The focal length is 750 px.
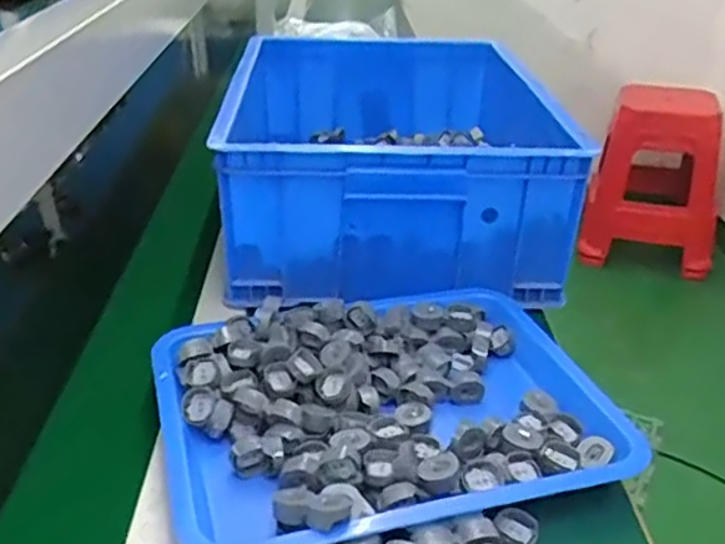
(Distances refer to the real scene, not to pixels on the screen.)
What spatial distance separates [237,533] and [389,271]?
32.4 centimetres

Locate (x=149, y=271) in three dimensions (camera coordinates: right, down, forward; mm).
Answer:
(-227, -1, 794)

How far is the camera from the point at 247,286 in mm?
720

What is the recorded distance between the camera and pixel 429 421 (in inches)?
22.69

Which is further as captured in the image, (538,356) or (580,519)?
(538,356)

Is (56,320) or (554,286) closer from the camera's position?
(554,286)

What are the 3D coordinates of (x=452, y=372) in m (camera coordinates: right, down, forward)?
(0.075, 0.084, 0.628)

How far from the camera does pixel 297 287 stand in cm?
72.2

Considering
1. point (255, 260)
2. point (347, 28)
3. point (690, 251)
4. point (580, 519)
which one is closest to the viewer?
point (580, 519)

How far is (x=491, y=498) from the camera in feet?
1.60

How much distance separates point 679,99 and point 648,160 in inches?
7.38

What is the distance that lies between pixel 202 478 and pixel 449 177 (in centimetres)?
33.1

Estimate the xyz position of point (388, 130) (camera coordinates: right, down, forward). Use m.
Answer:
(0.038, -0.204, 1.078)

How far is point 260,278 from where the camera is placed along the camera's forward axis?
2.352ft

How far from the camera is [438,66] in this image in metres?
1.05

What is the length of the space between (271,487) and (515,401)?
0.22 metres

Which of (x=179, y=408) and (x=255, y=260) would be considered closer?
(x=179, y=408)

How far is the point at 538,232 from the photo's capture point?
2.329 feet

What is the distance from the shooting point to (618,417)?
560 millimetres

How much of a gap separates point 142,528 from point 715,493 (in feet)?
4.31

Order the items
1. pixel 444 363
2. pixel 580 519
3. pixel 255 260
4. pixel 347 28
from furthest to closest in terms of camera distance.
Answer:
1. pixel 347 28
2. pixel 255 260
3. pixel 444 363
4. pixel 580 519

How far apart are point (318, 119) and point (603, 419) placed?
64.1cm

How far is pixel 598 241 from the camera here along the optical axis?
88.08 inches
